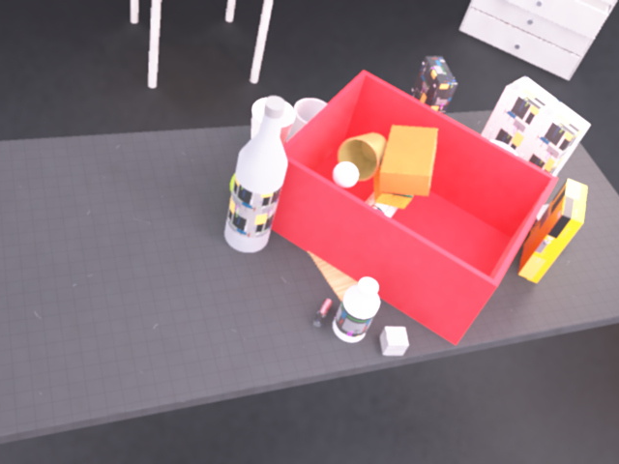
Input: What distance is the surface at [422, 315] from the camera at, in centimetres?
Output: About 119.0 centimeters
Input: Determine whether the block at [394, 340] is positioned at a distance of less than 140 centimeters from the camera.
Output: Yes
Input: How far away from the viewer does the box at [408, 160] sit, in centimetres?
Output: About 119.3 centimeters
